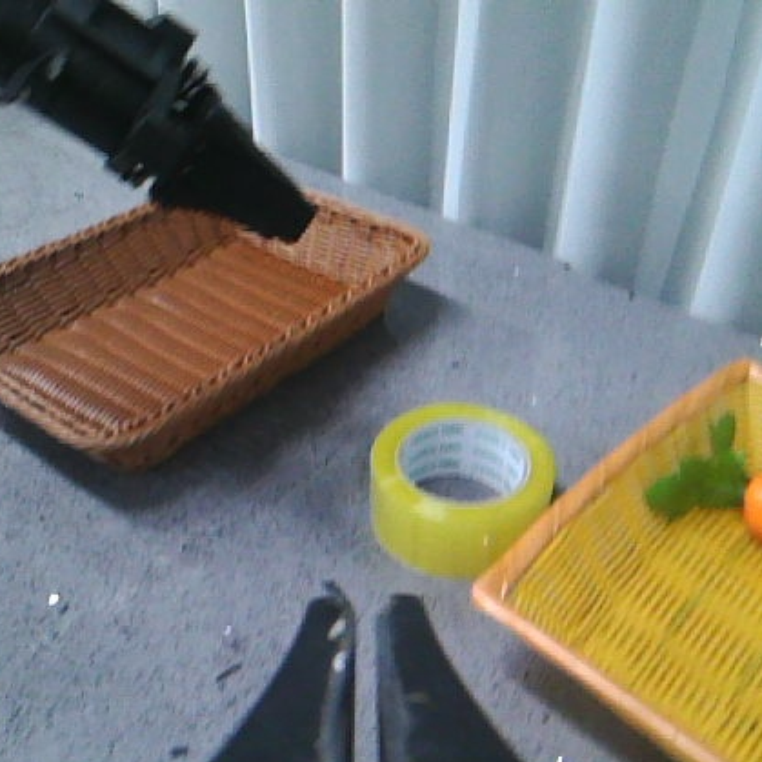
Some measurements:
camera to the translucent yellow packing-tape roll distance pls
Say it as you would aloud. Fifty-one centimetres.
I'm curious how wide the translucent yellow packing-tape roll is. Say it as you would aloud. Eleven centimetres.
